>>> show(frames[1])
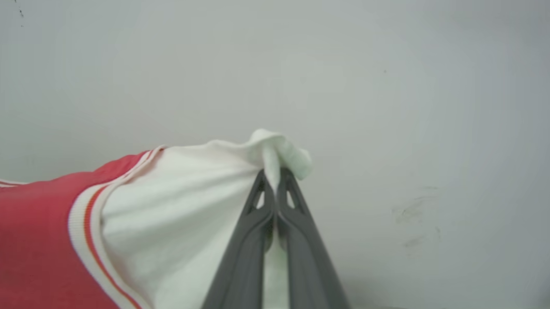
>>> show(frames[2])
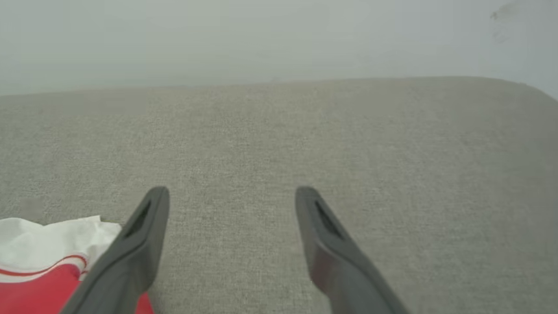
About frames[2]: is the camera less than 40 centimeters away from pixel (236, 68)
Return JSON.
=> {"result": false}
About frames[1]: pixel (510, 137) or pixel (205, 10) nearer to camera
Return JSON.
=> {"result": "pixel (205, 10)"}
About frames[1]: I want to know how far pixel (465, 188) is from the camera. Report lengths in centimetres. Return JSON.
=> {"result_cm": 49.6}
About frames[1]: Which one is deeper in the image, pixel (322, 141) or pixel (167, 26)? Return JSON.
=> {"result": "pixel (322, 141)"}
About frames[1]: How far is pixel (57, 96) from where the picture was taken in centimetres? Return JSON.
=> {"result_cm": 40.6}
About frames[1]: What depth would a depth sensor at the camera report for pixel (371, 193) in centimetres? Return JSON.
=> {"result_cm": 49.4}
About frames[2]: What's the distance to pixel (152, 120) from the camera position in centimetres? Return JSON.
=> {"result_cm": 33.4}
